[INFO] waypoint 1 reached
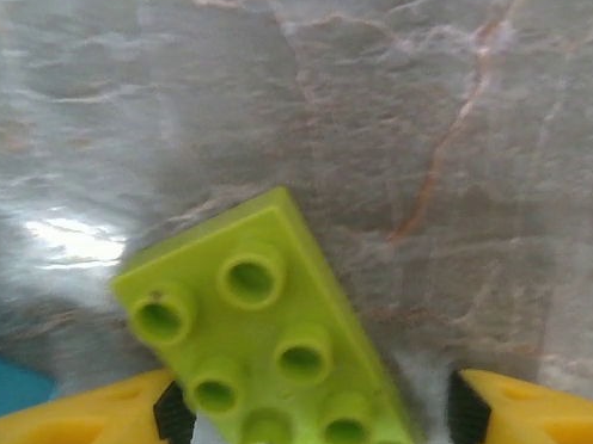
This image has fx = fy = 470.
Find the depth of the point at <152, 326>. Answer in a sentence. Judging by eye, the point at <152, 326> is 0.076 m from the camera.
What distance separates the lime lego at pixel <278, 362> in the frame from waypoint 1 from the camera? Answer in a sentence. The camera is separated from the lime lego at pixel <278, 362> in the frame from waypoint 1 by 0.074 m.
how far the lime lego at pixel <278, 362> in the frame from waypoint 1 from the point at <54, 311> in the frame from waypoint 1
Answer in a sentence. Going straight from the lime lego at pixel <278, 362> in the frame from waypoint 1 to the point at <54, 311> in the frame from waypoint 1 covers 0.047 m.
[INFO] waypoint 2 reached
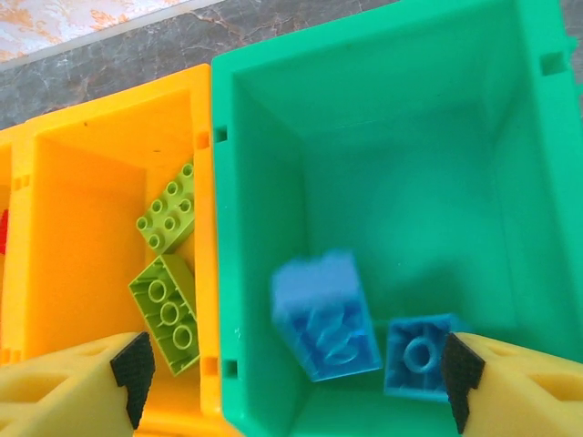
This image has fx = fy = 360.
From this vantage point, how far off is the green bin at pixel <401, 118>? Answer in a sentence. The estimated depth of the green bin at pixel <401, 118> from the camera is 0.185 m.
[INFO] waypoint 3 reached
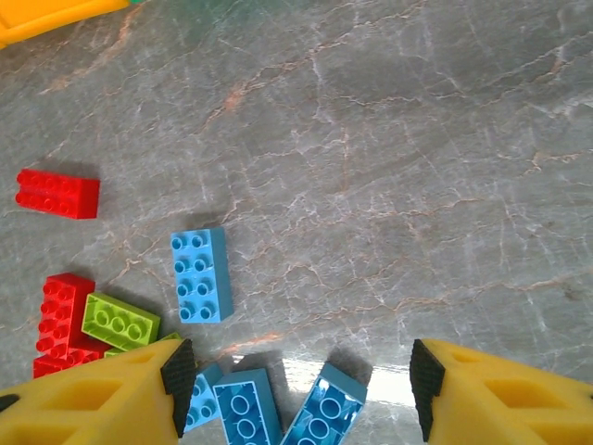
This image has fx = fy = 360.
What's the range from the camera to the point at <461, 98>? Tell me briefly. The point at <461, 98> is at a depth of 0.210 m.
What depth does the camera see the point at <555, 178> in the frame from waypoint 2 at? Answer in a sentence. The estimated depth of the point at <555, 178> in the frame from waypoint 2 from the camera is 0.099 m.
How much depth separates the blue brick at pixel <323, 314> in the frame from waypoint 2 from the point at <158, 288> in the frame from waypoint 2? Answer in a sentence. The point at <158, 288> in the frame from waypoint 2 sits deeper in the scene than the blue brick at pixel <323, 314> in the frame from waypoint 2, by 0.074 m.
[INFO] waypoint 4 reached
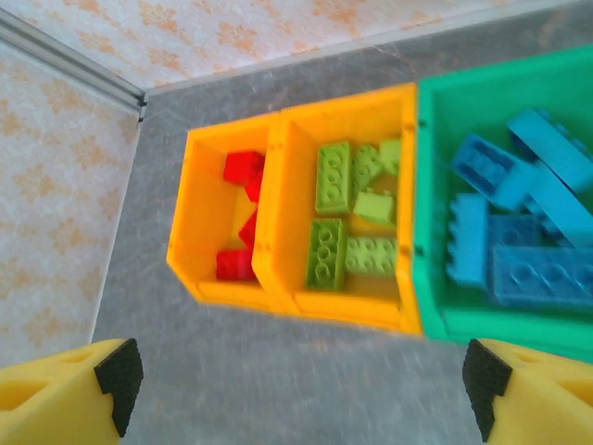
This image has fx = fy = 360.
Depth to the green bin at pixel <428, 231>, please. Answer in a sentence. Looking through the camera, the green bin at pixel <428, 231> is about 0.232 m away.
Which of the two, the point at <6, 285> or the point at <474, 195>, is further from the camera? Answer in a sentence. Of the point at <6, 285> and the point at <474, 195>, the camera is farther from the point at <6, 285>.
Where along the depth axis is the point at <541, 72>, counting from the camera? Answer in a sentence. Along the camera's viewing axis, the point at <541, 72> is 0.220 m out.
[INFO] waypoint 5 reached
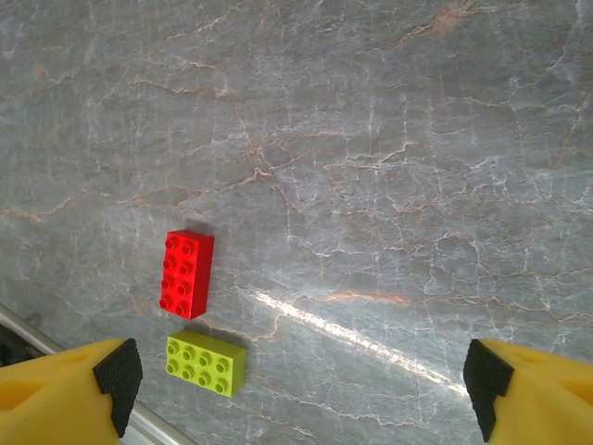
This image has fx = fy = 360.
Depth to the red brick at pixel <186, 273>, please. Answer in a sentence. In camera coordinates, the red brick at pixel <186, 273> has a depth of 0.271 m.
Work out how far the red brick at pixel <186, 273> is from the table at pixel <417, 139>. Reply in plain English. Straight-line distance, the red brick at pixel <186, 273> to the table at pixel <417, 139>: 0.187 m.
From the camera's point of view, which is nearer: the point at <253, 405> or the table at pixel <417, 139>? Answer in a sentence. Between the point at <253, 405> and the table at pixel <417, 139>, the one that comes first in depth is the table at pixel <417, 139>.
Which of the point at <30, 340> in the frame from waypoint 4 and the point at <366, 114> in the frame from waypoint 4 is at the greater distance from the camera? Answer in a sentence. Of the point at <30, 340> in the frame from waypoint 4 and the point at <366, 114> in the frame from waypoint 4, the one farther from the camera is the point at <30, 340> in the frame from waypoint 4.
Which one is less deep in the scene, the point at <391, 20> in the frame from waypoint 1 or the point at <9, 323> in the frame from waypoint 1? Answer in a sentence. Between the point at <391, 20> in the frame from waypoint 1 and the point at <9, 323> in the frame from waypoint 1, the one closer to the camera is the point at <391, 20> in the frame from waypoint 1.
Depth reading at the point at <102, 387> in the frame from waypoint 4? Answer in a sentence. The estimated depth of the point at <102, 387> in the frame from waypoint 4 from the camera is 0.077 m.
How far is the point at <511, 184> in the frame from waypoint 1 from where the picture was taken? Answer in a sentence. The scene depth at the point at <511, 184> in the frame from waypoint 1 is 0.074 m.
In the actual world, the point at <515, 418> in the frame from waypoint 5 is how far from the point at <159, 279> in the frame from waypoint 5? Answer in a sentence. The Euclidean distance from the point at <515, 418> in the frame from waypoint 5 to the point at <159, 279> in the frame from waypoint 5 measures 0.294 m.
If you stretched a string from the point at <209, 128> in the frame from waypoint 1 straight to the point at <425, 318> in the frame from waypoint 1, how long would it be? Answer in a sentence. In the real scene, the point at <209, 128> in the frame from waypoint 1 and the point at <425, 318> in the frame from waypoint 1 are separated by 0.051 m, point to point.
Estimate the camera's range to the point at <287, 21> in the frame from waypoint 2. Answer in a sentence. The scene depth at the point at <287, 21> in the frame from waypoint 2 is 0.229 m.
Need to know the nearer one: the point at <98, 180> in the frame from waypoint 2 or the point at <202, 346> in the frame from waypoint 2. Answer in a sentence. Of the point at <98, 180> in the frame from waypoint 2 and the point at <202, 346> in the frame from waypoint 2, the lower depth value goes to the point at <202, 346> in the frame from waypoint 2.
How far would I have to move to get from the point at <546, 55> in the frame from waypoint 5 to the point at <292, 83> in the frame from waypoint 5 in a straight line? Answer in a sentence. From the point at <546, 55> in the frame from waypoint 5 to the point at <292, 83> in the frame from waypoint 5 it is 0.148 m.
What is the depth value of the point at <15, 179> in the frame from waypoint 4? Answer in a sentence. The point at <15, 179> in the frame from waypoint 4 appears at a camera distance of 0.515 m.
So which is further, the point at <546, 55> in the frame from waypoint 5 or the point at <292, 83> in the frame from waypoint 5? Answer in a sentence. Seen from the camera, of the point at <546, 55> in the frame from waypoint 5 and the point at <292, 83> in the frame from waypoint 5 the further one is the point at <292, 83> in the frame from waypoint 5.
